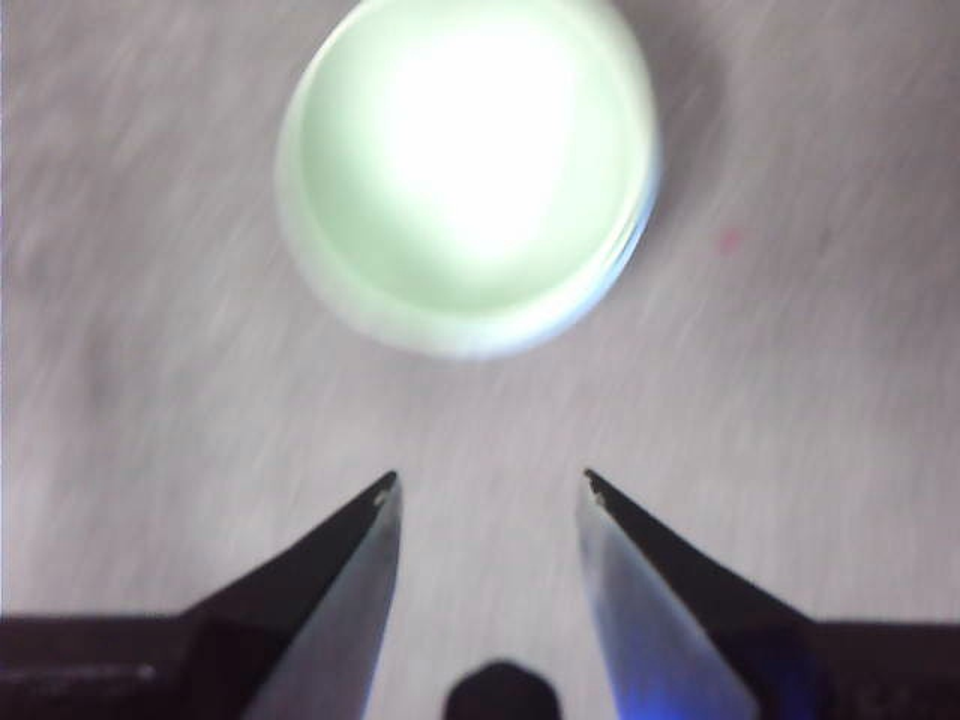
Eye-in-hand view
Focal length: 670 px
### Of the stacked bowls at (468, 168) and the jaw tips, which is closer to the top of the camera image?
The stacked bowls at (468, 168).

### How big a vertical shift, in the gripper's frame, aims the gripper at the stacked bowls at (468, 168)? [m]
Up by 0.041 m.

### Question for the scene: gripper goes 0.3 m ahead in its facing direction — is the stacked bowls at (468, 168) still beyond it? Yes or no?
No.

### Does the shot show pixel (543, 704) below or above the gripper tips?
Below.

